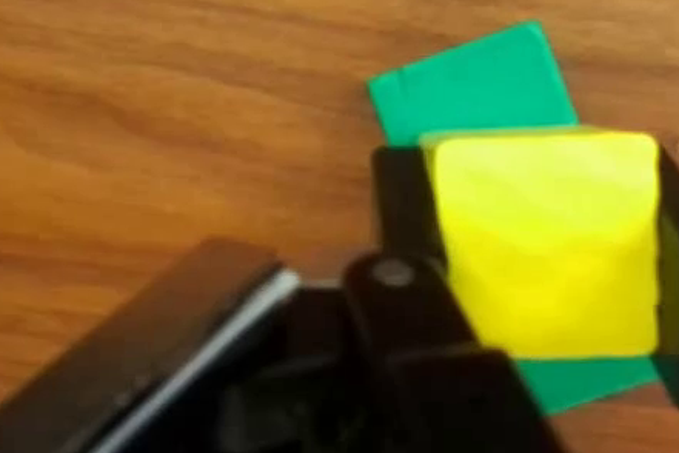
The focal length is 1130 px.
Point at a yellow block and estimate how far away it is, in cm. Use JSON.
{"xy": [547, 248], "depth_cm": 15.8}
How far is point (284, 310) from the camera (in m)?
0.124
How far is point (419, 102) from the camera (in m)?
0.180
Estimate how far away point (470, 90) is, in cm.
17.9
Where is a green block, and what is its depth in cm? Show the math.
Location: (482, 87)
Edges: (384, 133), (559, 69)
Apparent span = √((559 − 384)² + (133 − 69)²) = 186 px
Physical span ≈ 2.9 cm
Distance = focal length × physical span / apparent span = 1130 × 2.9 / 186 = 17.6 cm
